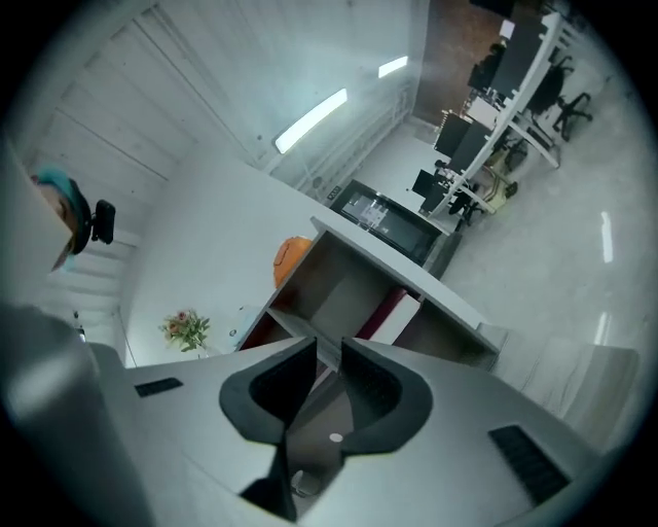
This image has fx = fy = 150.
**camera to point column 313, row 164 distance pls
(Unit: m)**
About 2.414 m.

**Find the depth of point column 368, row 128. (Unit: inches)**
About 113.4 in.

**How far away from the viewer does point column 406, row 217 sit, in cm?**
About 324.7 cm.

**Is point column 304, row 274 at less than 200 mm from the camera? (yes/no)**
No.

